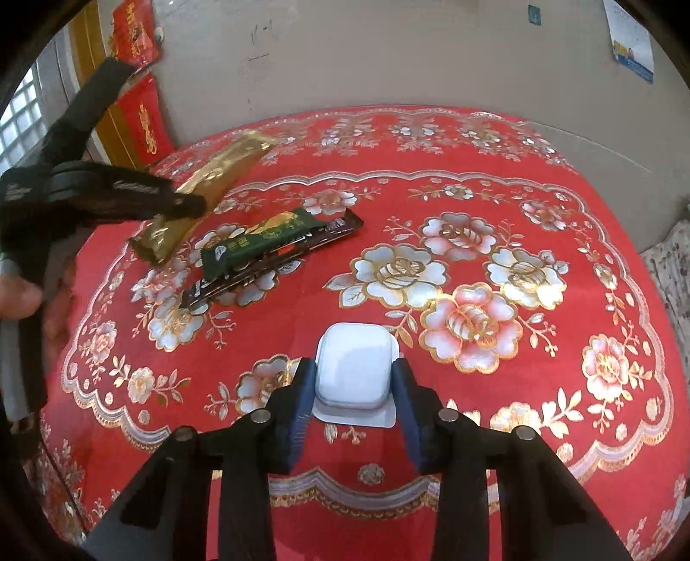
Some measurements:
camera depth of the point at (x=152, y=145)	48.3 centimetres
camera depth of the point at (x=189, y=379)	13.8 centimetres
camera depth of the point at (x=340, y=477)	10.2 centimetres
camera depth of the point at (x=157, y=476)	4.2 centimetres
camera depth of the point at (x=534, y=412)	10.4 centimetres
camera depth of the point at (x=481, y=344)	13.2 centimetres
